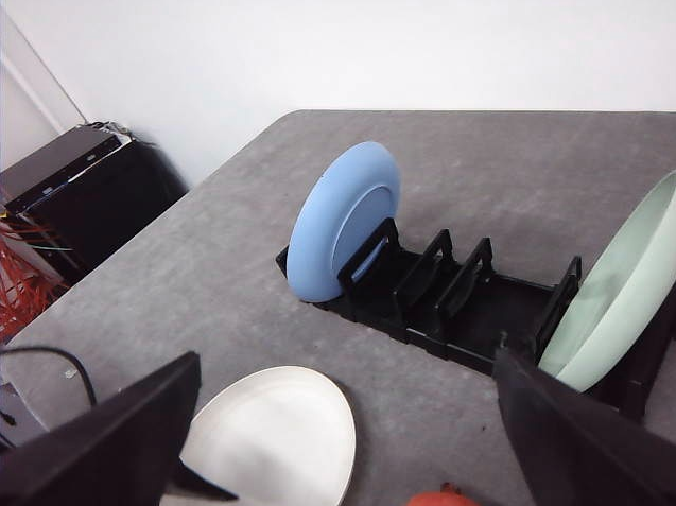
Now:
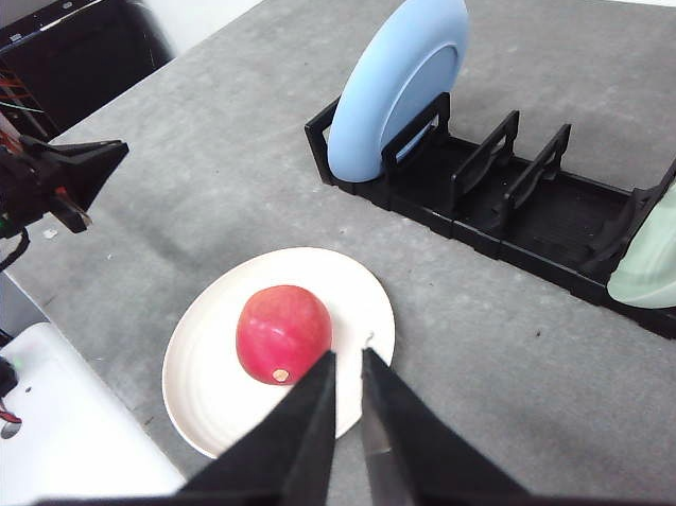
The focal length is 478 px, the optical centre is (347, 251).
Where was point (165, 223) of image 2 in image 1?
[166, 353]
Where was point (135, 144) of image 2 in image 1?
[143, 283]
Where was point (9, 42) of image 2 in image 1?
[42, 196]
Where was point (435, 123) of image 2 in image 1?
[387, 241]
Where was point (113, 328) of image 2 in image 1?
hidden
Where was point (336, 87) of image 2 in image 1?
hidden
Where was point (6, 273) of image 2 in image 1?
[33, 413]
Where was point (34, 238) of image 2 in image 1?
[56, 379]
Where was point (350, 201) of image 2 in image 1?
[323, 316]
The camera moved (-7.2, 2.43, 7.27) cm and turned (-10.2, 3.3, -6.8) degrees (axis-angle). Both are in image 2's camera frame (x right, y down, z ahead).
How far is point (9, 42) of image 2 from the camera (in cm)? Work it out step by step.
Match in image 1: (42, 196)
Lens distortion: small
With the camera's turn undone = (42, 196) rotated by (10.2, -3.3, 6.8) degrees = (1, 62)
Disparity in y = 62 - 42 = 20 px
Pixels from centre = 62 - 251 = -189 px
Depth = (focal length · move down - pixels from centre · move ahead) / disparity = (478 · 2.43 - (-189) · 7.27) / 20 = (1161.54 - (-1374.03)) / 20 = 2535.57 / 20 = 126.8 cm
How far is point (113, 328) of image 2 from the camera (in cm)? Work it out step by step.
Match in image 1: hidden, so can't triangulate
Estimated depth ≈ 48.8 cm
